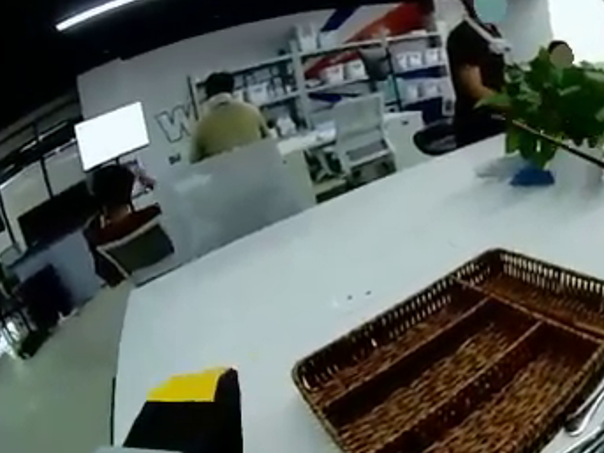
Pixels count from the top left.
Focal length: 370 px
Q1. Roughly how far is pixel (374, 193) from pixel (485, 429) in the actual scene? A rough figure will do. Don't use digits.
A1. nine hundred eleven millimetres

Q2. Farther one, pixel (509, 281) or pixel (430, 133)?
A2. pixel (430, 133)

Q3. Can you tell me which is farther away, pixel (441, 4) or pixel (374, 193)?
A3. pixel (441, 4)

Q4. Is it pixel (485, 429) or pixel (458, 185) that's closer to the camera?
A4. pixel (485, 429)

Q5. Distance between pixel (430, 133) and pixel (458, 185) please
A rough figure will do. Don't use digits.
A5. one thousand thirty-six millimetres

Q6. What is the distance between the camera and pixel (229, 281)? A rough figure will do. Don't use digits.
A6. eight hundred seventy-one millimetres

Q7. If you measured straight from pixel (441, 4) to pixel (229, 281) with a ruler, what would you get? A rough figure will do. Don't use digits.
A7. five thousand five hundred seventy-six millimetres

